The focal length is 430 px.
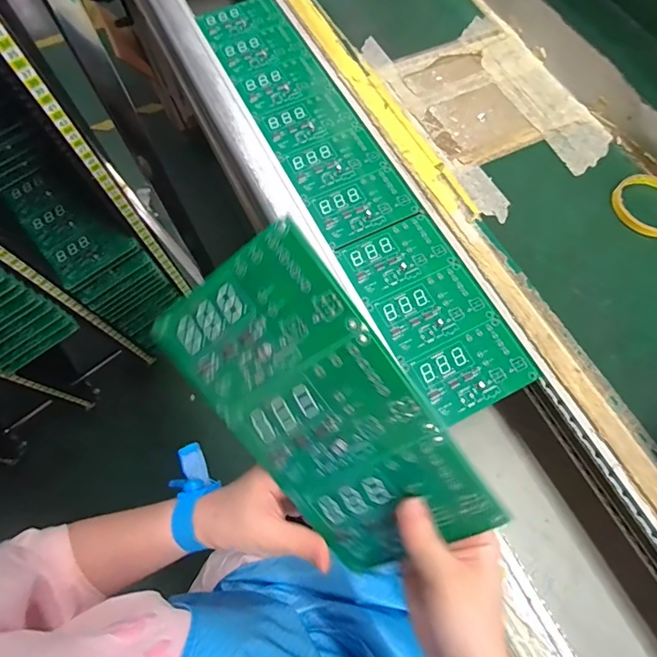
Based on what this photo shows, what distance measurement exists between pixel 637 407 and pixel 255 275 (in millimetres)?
399

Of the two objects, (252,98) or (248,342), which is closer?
(248,342)

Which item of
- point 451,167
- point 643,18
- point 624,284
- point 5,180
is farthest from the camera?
point 643,18

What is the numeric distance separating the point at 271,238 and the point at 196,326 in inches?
3.07

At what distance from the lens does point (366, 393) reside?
0.26m

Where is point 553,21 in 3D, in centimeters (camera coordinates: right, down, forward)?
(30.0, -41.0, 57.0)

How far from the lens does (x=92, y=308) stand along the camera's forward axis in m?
0.69

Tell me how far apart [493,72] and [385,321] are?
1.334ft

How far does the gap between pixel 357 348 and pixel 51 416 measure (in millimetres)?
1001

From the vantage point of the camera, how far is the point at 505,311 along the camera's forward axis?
45.9 cm

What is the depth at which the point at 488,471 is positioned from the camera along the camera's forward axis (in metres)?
0.50

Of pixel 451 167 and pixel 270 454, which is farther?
pixel 451 167

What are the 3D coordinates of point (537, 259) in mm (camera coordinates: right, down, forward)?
(236, -79, 483)

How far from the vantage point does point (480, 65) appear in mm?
596

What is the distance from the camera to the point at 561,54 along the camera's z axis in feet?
1.89

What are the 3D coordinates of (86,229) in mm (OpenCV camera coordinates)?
(-380, -155, 670)

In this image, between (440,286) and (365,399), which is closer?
(365,399)

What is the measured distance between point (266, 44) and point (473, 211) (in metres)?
0.40

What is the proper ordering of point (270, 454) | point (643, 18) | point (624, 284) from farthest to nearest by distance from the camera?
point (643, 18) → point (624, 284) → point (270, 454)

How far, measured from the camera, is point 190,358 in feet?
0.92

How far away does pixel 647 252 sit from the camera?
0.48 m

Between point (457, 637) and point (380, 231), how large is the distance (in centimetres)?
39.0

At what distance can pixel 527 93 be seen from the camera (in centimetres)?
57.8
